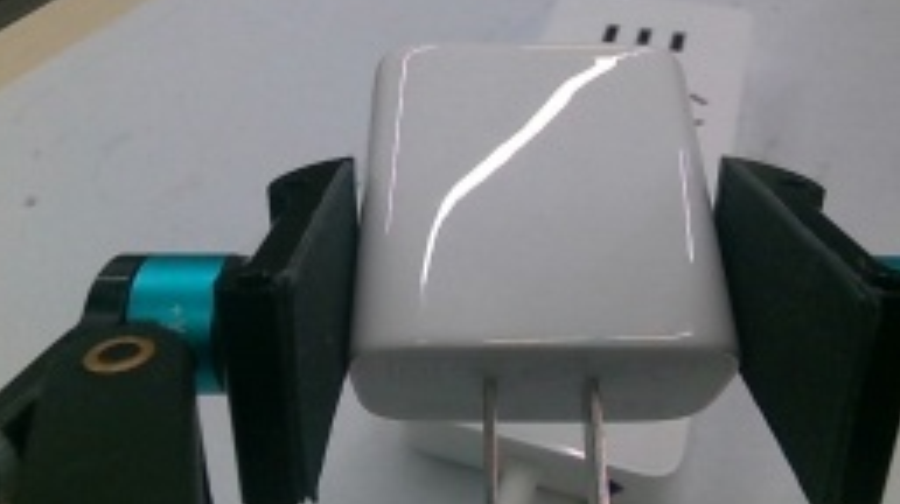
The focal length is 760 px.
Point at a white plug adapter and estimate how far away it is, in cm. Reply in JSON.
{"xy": [544, 288], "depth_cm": 8.1}
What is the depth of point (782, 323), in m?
0.077
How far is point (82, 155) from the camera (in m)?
0.356
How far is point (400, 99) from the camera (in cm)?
9.9
